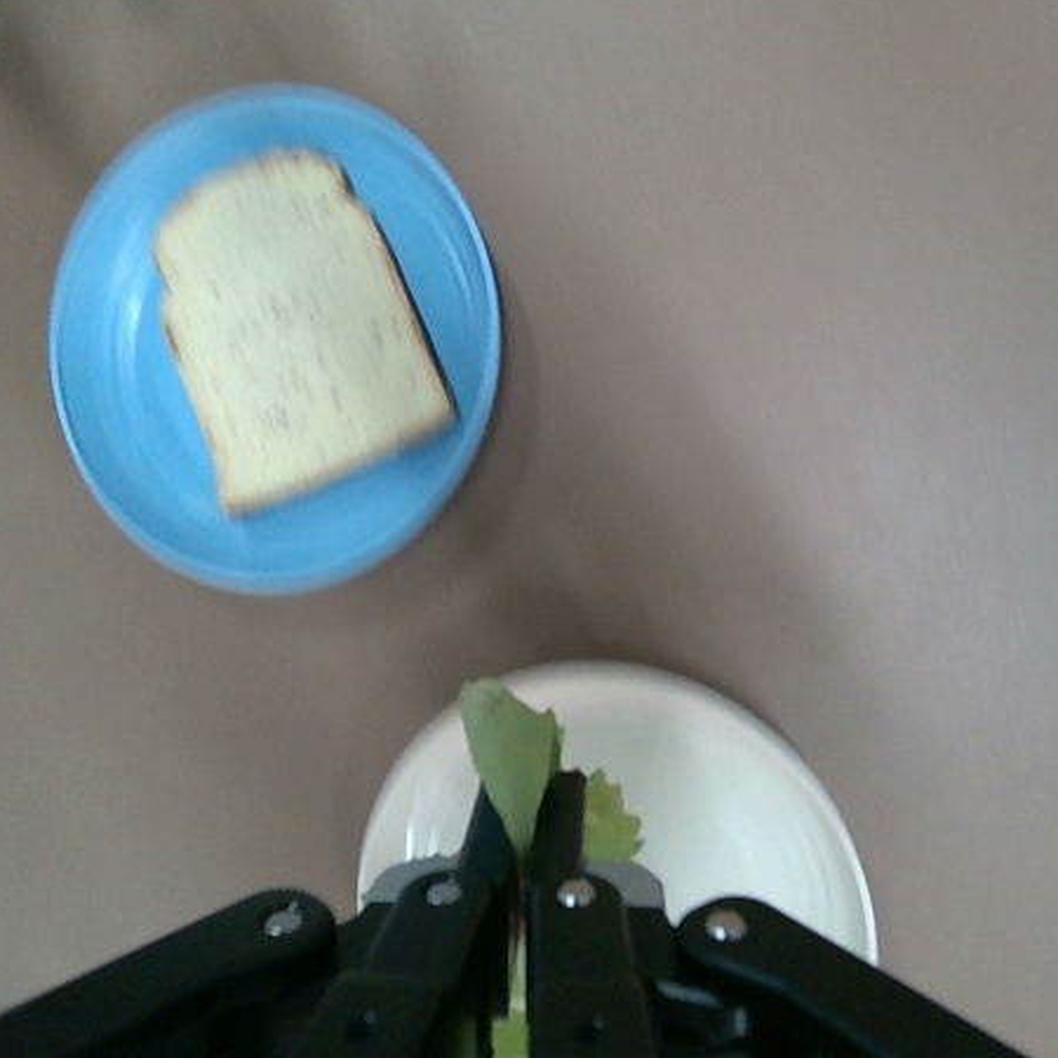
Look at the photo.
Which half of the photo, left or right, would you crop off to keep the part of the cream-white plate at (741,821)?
left
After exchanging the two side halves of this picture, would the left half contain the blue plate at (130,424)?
no
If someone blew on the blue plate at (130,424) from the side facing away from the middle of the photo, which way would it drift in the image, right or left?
right
